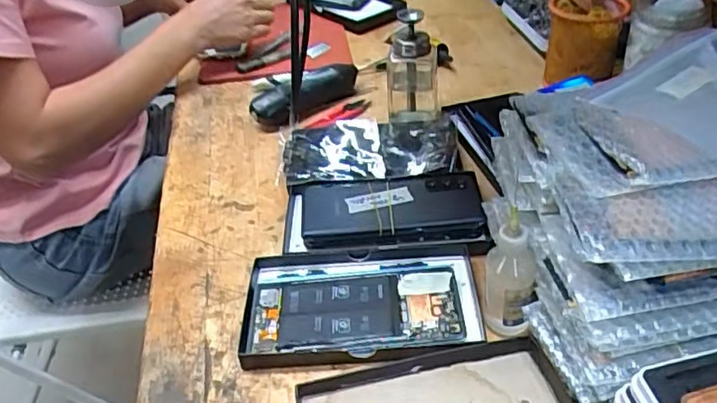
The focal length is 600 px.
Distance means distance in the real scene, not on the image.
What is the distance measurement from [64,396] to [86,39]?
1.695 feet

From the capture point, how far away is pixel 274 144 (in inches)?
25.46

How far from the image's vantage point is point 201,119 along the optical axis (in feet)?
2.321

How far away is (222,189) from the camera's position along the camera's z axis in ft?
1.970

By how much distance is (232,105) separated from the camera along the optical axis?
0.721 meters

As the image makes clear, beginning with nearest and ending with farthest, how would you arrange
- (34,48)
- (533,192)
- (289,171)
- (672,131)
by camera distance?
(672,131)
(533,192)
(289,171)
(34,48)

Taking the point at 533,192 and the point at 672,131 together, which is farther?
the point at 533,192

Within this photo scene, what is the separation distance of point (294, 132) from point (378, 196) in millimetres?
151

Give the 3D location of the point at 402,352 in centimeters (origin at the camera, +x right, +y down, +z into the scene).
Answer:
(3.2, 10.7, 42.1)

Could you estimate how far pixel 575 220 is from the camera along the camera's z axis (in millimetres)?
341

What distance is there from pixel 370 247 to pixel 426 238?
48mm

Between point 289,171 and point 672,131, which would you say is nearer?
point 672,131

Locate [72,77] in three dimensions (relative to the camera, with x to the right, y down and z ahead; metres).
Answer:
(-0.310, -0.134, 0.673)

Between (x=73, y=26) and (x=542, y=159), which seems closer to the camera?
(x=542, y=159)

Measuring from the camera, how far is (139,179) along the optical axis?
833 mm

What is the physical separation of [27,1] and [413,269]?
49.4cm

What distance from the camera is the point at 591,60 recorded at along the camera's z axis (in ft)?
2.143

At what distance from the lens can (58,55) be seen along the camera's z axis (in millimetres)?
666

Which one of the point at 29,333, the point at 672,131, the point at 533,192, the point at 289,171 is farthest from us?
the point at 29,333

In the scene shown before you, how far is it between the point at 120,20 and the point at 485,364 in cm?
69.3

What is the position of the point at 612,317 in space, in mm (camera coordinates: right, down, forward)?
(145, 66, 332)

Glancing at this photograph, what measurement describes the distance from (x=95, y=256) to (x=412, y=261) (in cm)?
49.5

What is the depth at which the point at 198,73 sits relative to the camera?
78.4 centimetres
